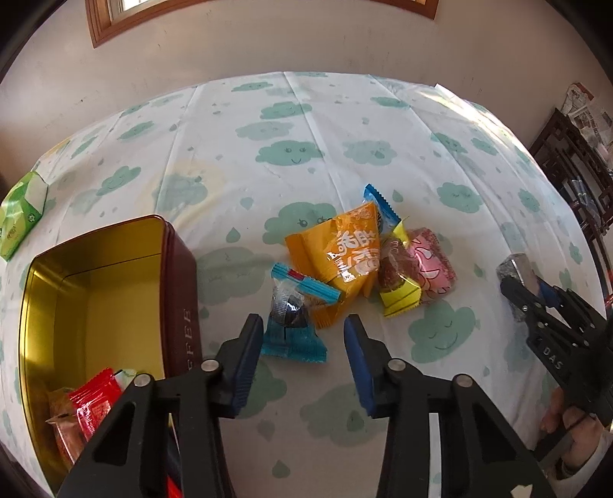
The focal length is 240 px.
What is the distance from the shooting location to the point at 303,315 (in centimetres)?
12.7

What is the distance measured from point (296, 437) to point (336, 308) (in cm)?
8.8

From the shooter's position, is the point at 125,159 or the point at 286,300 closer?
the point at 286,300

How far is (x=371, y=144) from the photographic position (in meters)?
0.238

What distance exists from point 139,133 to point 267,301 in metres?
0.324

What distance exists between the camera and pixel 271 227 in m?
0.181

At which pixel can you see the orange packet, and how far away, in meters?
[345,249], 0.137 meters

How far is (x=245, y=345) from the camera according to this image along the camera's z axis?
87 millimetres

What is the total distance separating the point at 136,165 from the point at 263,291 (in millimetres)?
231

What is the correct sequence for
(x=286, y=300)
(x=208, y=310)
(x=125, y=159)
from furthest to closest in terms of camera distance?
(x=125, y=159), (x=208, y=310), (x=286, y=300)

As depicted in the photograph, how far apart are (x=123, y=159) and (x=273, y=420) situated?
338 millimetres

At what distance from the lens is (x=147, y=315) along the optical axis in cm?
14.3

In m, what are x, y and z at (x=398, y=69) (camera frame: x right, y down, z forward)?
(0.468, -0.950, 0.815)

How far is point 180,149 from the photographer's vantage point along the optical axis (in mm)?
226

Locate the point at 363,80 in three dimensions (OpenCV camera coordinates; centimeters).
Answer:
(11.3, -34.7, 34.7)

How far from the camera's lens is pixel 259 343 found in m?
0.101

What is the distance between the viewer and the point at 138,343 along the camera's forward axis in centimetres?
13.3

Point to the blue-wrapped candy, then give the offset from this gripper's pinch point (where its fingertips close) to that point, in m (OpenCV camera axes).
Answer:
(292,326), offset (-0.006, 0.002, -0.005)

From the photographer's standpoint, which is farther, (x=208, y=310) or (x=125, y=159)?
(x=125, y=159)
